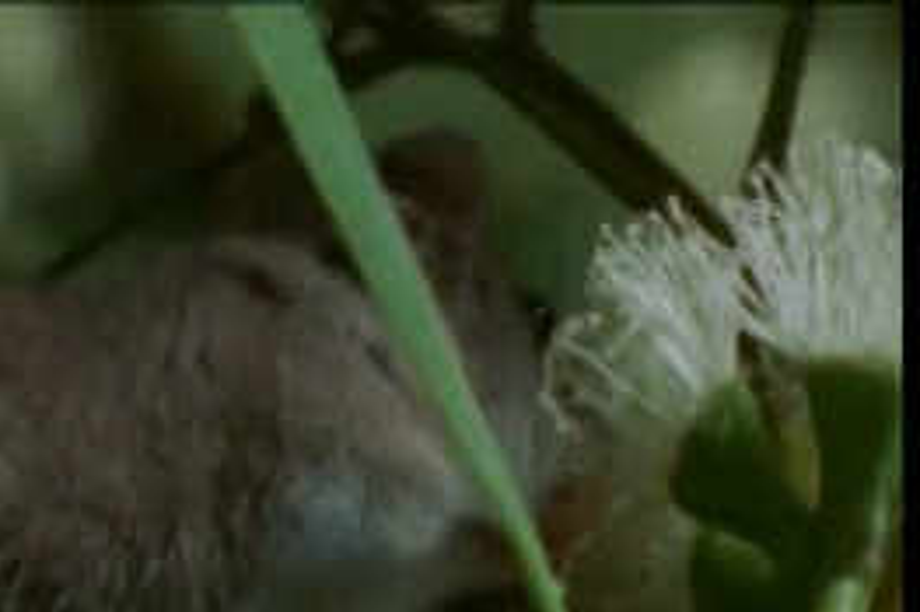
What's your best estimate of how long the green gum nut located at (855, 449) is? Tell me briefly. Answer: Maybe 0.011 m.
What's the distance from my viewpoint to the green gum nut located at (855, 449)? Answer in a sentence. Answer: The depth is 0.236 m.
